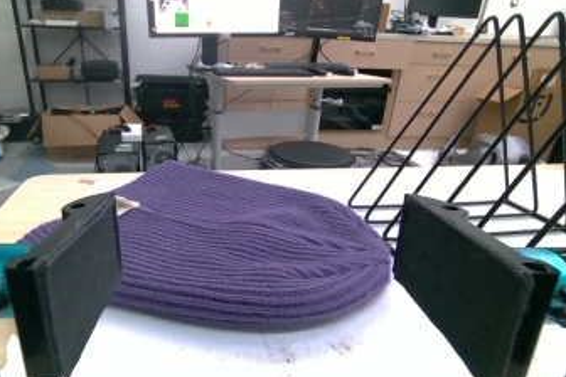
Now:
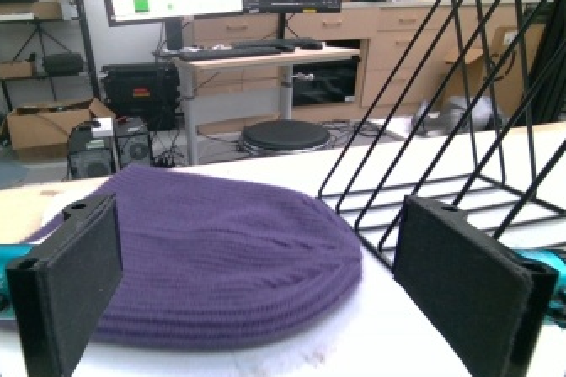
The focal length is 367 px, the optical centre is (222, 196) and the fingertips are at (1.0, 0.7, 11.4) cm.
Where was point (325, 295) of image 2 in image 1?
[355, 289]
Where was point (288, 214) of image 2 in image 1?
[319, 217]
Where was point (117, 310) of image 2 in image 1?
[156, 282]
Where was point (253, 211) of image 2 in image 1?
[285, 211]
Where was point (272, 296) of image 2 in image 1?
[304, 285]
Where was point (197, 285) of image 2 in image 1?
[233, 268]
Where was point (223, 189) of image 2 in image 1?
[256, 190]
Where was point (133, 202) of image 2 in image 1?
[171, 194]
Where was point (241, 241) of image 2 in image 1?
[275, 235]
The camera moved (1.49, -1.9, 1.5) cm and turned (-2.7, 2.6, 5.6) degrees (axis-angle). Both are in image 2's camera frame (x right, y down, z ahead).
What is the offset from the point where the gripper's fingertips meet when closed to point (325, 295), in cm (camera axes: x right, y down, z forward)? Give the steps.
Same point in image 1: (355, 289)
Lens distortion: small
Corrected for the turn = (355, 289) rotated by (2.7, -2.6, -5.6) degrees = (343, 257)
Disparity in y = 257 - 295 = -38 px
Pixels from centre = 257 - 196 = 61 px
Depth = (focal length * move down - pixels from centre * move ahead) / disparity = (367 * (-1.9) - 61 * 1.5) / (-38) = (-697.3 - 91.5) / (-38) = -788.8 / (-38) = 20.8 cm
Right of the camera = (x - centre x) * depth / focal length = (325 - 222) * 20.8 / 367 = 5.8 cm
Down from the camera = (y - centre y) * depth / focal length = (295 - 196) * 20.8 / 367 = 5.6 cm
From the fingertips = (right, down, depth) - fingertips = (5.8, 5.6, 20.8) - (1.0, 0.7, 11.4) = (4.8, 4.9, 9.4) cm
Between the fingers? no
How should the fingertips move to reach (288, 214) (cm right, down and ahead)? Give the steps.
Same point in image 1: (319, 217)
Lens distortion: small
Corrected for the turn = (319, 217) rotated by (2.7, -2.6, -5.6) degrees = (302, 191)
Disparity in y = 191 - 214 = -23 px
Pixels from centre = 191 - 196 = -5 px
Depth = (focal length * move down - pixels from centre * move ahead) / disparity = (367 * (-1.9) - (-5) * 1.5) / (-23) = (-697.3 - (-7.5)) / (-23) = -689.8 / (-23) = 30.0 cm
Right of the camera = (x - centre x) * depth / focal length = (288 - 222) * 30.0 / 367 = 5.4 cm
Down from the camera = (y - centre y) * depth / focal length = (214 - 196) * 30.0 / 367 = 1.5 cm
From the fingertips = (right, down, depth) - fingertips = (5.4, 1.5, 30.0) - (1.0, 0.7, 11.4) = (4.4, 0.8, 18.6) cm
Between the fingers? no
